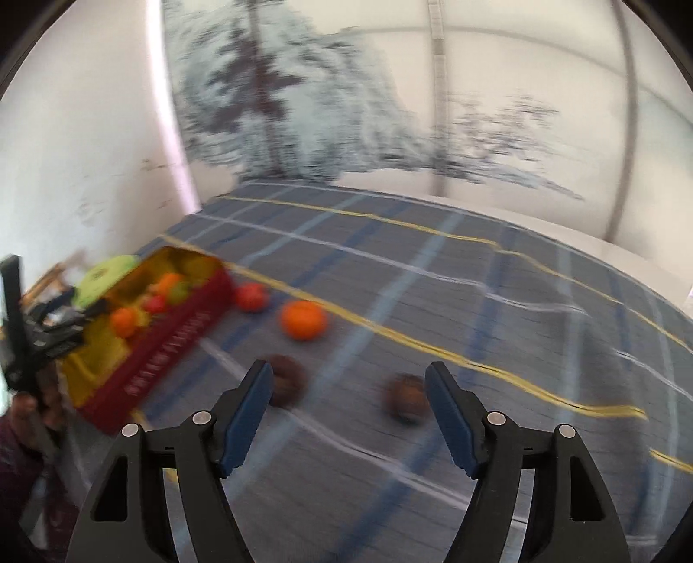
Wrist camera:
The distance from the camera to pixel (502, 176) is 52.0 cm.
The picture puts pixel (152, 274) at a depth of 33.1 cm.
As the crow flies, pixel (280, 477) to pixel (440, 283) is 25.1 cm.
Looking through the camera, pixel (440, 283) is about 29.2 cm away.
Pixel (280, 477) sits 14.8 cm from the camera.
